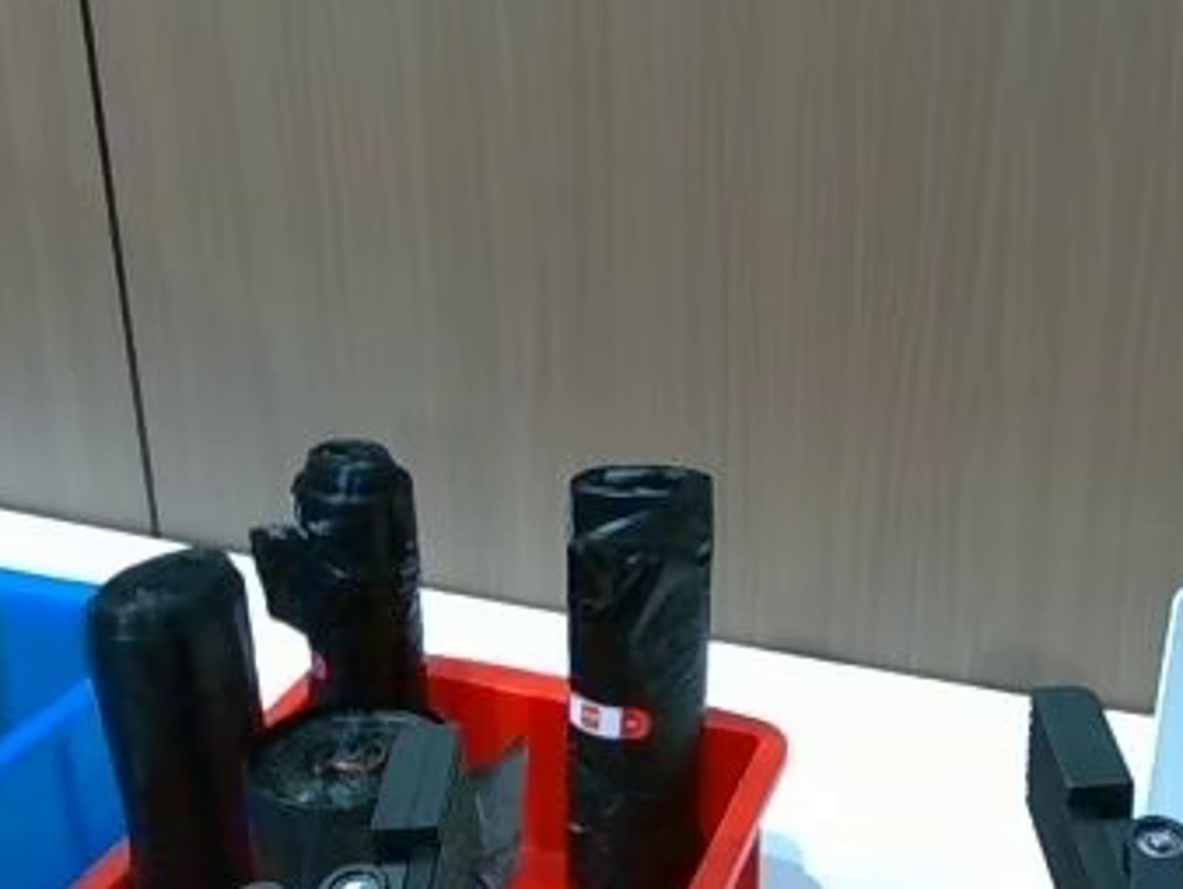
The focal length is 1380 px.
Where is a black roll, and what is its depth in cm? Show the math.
Position in the image: (642, 523)
Edge pixels: (572, 717), (701, 717)
Span in the image = 701 − 572 = 129 px
Real span ≈ 4.1 cm
Distance from the camera = focal length × real span ÷ span in the image = 1380 × 4.1 ÷ 129 = 43.9 cm
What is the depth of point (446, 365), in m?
0.658
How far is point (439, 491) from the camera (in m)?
0.680
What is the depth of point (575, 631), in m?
0.432
